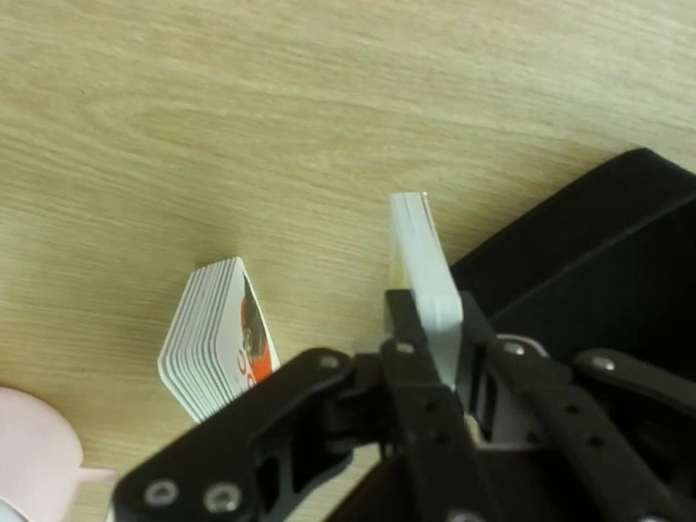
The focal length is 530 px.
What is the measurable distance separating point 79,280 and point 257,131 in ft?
0.49

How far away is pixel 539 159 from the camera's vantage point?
0.32 m

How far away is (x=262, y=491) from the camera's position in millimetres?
93

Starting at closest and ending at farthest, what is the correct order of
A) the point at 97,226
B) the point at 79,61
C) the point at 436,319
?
the point at 436,319, the point at 79,61, the point at 97,226

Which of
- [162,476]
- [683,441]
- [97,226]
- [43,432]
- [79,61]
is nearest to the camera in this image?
[162,476]

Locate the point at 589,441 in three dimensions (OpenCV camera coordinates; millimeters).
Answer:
(40, 30, 89)

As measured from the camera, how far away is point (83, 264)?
32.3 centimetres

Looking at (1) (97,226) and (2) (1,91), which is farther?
(1) (97,226)

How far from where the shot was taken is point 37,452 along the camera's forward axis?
32.6 centimetres

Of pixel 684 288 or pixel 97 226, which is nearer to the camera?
pixel 97 226

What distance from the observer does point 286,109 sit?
292mm

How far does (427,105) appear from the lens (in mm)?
298

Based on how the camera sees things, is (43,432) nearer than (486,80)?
No

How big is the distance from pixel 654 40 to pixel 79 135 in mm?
316

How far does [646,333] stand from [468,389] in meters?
0.28

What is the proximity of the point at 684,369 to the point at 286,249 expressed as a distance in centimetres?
26.9

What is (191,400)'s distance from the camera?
0.814 ft

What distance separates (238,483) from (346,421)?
0.04 m

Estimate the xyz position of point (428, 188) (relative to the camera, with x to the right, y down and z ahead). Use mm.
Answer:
(48, -43, 320)

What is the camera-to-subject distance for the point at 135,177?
0.30 m

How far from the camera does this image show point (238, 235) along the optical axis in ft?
1.06

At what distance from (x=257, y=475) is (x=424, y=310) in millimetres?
73

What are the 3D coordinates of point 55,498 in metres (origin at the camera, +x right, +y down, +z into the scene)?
(-0.182, 0.148, 0.326)
